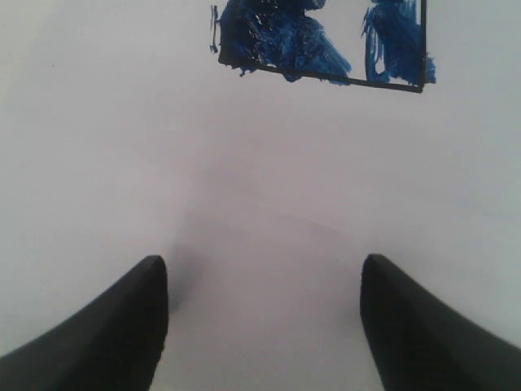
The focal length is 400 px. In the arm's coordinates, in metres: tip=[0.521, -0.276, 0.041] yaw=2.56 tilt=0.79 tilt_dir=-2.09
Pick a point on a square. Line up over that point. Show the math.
Square: pixel (321, 41)
Spot straight below the gripper: (265, 289)
Gap right in the image: about 0.024 m
Gap up in the image: about 0.097 m
Image right, in the arm's axes = (cos(yaw), sin(yaw)) = (cos(2.56), sin(2.56)) = (-0.836, 0.549)
Image up, in the arm's axes = (-sin(yaw), cos(yaw)) = (-0.549, -0.836)
Move = gap right * image right + gap up * image up = 0.024 * (-0.836, 0.549) + 0.097 * (-0.549, -0.836) = (-0.073, -0.068) m
Goal = tip + move = (0.521, -0.276) + (-0.073, -0.068) = (0.448, -0.344) m
Distance to move = sqrt((-0.073)^2 + (-0.068)^2) = 0.100 m
Lined up before moving (within 0.02 m)? 0.100 >= 0.02, so no
